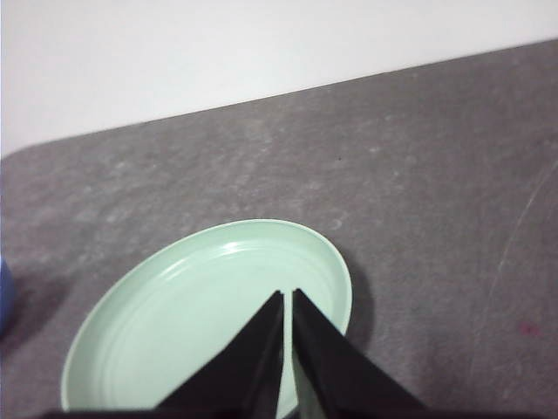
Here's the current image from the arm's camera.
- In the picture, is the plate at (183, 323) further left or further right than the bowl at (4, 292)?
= right
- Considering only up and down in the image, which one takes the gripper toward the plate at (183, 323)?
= down
